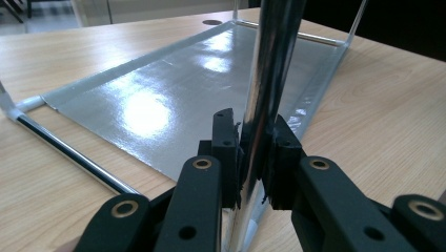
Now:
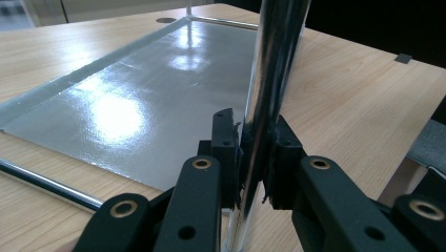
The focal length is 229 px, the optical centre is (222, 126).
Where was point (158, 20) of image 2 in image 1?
[204, 22]
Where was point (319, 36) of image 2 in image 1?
[364, 42]
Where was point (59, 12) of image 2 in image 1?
[105, 12]
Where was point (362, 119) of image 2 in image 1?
[415, 124]
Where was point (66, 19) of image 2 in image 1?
[111, 20]
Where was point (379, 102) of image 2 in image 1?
[432, 109]
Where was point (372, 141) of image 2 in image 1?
[428, 146]
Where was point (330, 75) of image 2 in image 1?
[379, 80]
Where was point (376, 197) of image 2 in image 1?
[436, 199]
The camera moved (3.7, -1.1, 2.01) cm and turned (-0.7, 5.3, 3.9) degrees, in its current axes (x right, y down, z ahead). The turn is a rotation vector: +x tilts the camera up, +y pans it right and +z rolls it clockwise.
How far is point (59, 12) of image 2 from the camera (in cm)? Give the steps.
Match in image 1: (105, 12)
Lens distortion: small
With the camera's turn undone = (105, 12) rotated by (0.7, -5.3, -3.9) degrees = (68, 11)
Shift in x = 68 − 59 = 9 px, too small to triangulate
Depth by eye ≈ 129.2 cm
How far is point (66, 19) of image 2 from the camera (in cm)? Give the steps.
Match in image 1: (111, 20)
Lens distortion: small
With the camera's turn undone = (111, 20) rotated by (0.7, -5.3, -3.9) degrees = (75, 20)
Shift in x = 75 − 66 = 9 px, too small to triangulate
Depth by eye ≈ 133.3 cm
